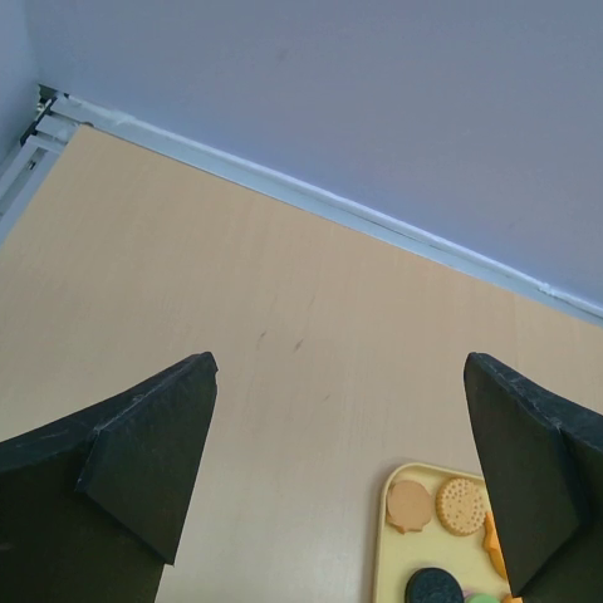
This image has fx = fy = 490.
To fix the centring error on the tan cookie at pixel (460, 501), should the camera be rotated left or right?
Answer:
right
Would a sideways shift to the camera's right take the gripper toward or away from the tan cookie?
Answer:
toward
